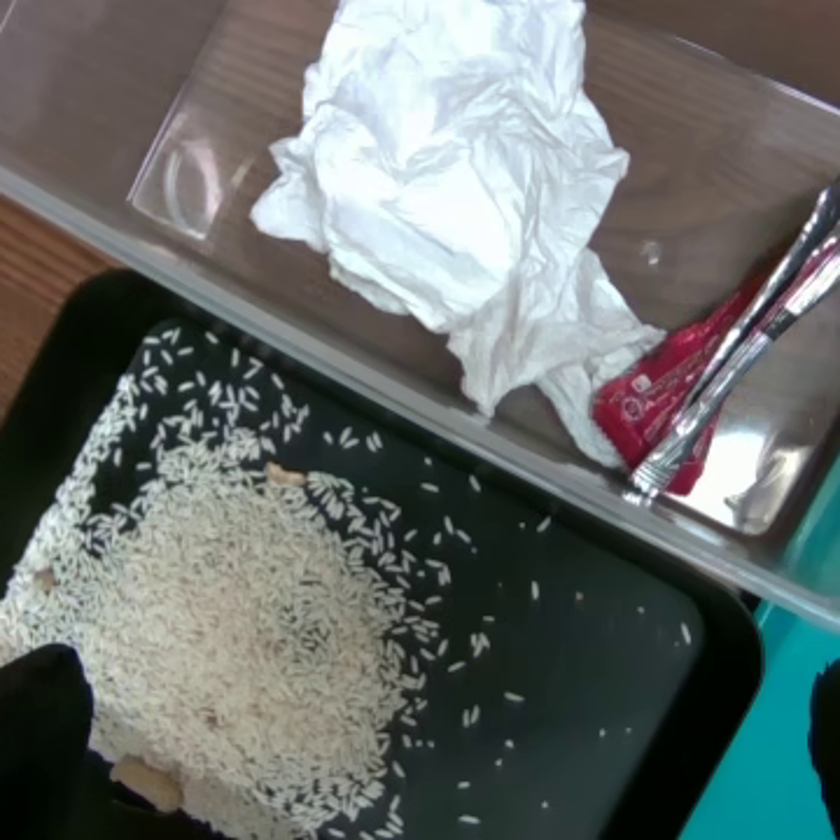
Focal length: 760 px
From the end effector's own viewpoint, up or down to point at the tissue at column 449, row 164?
To face the tissue at column 449, row 164 head-on, the arm should shift in its camera frame up.
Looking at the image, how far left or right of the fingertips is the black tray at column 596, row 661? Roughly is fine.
The lateral move that lines the hand up with the black tray at column 596, row 661 is 5 cm right.
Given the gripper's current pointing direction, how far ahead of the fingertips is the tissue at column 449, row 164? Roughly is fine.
Only counting the approach direction, the tissue at column 449, row 164 is forward of the fingertip plane by 21 cm.
